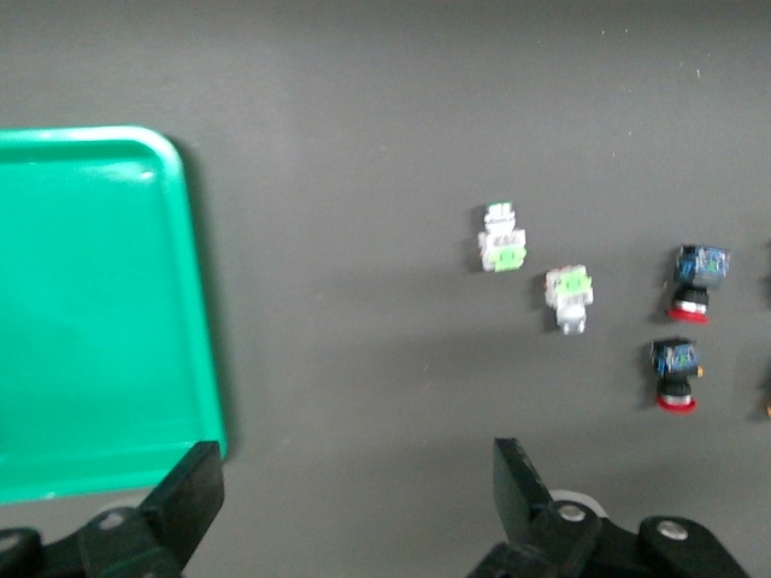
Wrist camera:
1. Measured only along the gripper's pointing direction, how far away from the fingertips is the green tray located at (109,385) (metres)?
About 0.286 metres.
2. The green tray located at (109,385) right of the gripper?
Nope
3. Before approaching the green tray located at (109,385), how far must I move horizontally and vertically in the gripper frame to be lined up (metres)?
0.265 metres to the left and 0.053 metres down.
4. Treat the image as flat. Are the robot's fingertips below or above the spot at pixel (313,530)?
Above.
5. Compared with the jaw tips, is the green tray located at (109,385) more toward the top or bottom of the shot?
Top.
